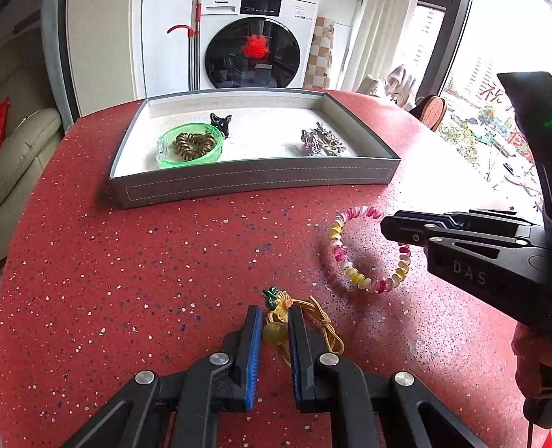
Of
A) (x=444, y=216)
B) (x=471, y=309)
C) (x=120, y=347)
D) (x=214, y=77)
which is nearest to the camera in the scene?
(x=120, y=347)

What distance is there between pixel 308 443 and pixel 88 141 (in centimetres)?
43.5

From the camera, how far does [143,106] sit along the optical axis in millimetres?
273

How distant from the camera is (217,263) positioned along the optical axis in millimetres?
166

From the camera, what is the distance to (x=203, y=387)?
56 mm

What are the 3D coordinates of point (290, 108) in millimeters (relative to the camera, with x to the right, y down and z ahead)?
(24, -192, 370)

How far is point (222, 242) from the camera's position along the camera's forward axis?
0.179 metres

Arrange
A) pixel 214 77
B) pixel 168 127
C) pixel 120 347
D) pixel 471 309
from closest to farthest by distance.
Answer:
pixel 120 347 < pixel 471 309 < pixel 168 127 < pixel 214 77

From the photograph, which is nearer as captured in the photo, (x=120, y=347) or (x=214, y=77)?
(x=120, y=347)

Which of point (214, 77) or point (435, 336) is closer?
point (435, 336)

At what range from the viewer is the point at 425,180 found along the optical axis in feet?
0.957

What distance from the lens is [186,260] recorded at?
0.540ft

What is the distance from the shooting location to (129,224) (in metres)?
0.179

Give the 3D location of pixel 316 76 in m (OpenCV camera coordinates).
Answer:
(0.241, -0.890, 1.250)

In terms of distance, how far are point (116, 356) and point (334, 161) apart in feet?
0.762

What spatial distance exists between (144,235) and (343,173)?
19.0 cm

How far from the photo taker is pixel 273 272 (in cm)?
16.8

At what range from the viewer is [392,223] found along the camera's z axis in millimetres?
165

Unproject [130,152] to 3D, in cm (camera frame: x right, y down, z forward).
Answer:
(-15.4, -8.1, 21.9)

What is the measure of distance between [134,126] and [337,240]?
10.18 inches

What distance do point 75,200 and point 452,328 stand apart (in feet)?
1.246

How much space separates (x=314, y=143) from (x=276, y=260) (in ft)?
0.520

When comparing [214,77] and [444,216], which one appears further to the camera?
[214,77]
